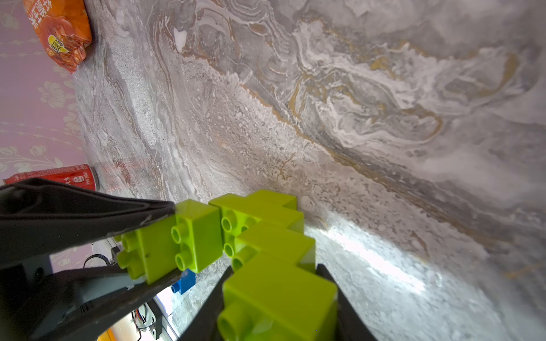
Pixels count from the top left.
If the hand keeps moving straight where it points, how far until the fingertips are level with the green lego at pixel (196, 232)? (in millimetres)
18

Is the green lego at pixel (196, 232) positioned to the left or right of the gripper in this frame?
left

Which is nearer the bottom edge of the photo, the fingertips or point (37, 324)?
point (37, 324)

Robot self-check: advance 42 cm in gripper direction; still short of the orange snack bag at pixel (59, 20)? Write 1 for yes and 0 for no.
0

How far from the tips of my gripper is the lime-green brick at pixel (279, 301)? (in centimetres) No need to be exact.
4

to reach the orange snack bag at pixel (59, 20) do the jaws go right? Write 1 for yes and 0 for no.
0

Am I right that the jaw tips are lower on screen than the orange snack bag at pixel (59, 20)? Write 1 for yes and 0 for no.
1

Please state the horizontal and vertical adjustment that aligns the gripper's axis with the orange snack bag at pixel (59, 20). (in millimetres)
left by 297 and up by 138

